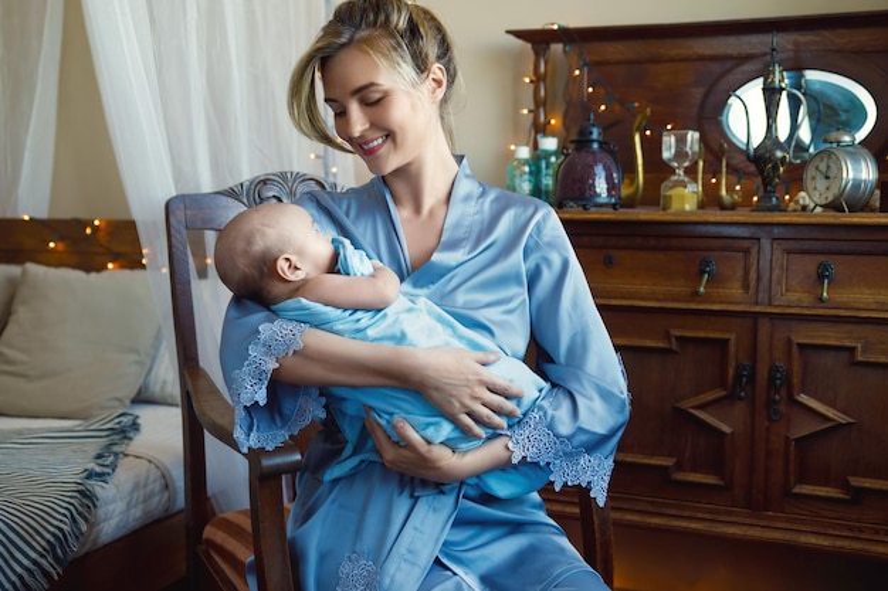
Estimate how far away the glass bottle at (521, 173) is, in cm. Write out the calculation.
Edges: (521, 144), (519, 193)
Real size ≈ 13.0 cm
Size in pixels = √((521 - 519)² + (193 - 144)²) = 49 px
Focal length ≈ 940 px
Distance from the camera = focal length · real size / size in pixels = 940 · 13.0 / 49 = 249.4 cm
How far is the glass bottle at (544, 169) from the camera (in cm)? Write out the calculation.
Edges: (550, 136), (540, 199)
Real size ≈ 17.1 cm
Size in pixels = √((550 - 540)² + (199 - 136)²) = 64 px
Distance from the camera = focal length · real size / size in pixels = 940 · 17.1 / 64 = 251.2 cm
